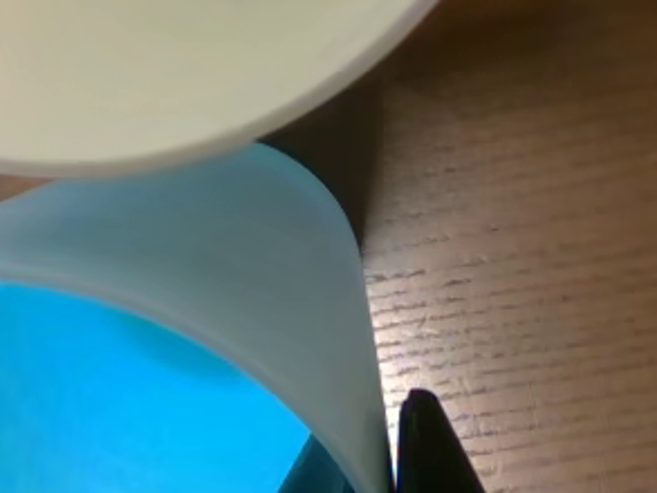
Work out how much farther the spot at (x=611, y=393) lies from the camera than the spot at (x=539, y=90) does. Answer: 2.2 cm.
Between the spot at (x=611, y=393) and the spot at (x=552, y=348), how far is it? Answer: 1.7 cm.
How far from the camera would you say the spot at (x=258, y=12) is? Answer: 12.8 cm.
So how far away from us is the spot at (x=382, y=373) in this picture? Answer: 16.1 cm.
What's the 3D distance the spot at (x=620, y=128) to the spot at (x=25, y=411)? Answer: 12.1 cm.
Please report the distance between the lens and the spot at (x=620, y=128). Answer: 13.8 cm.
The spot at (x=552, y=348) vs the spot at (x=25, y=411): is the first one farther from the camera? Answer yes or no. Answer: Yes.
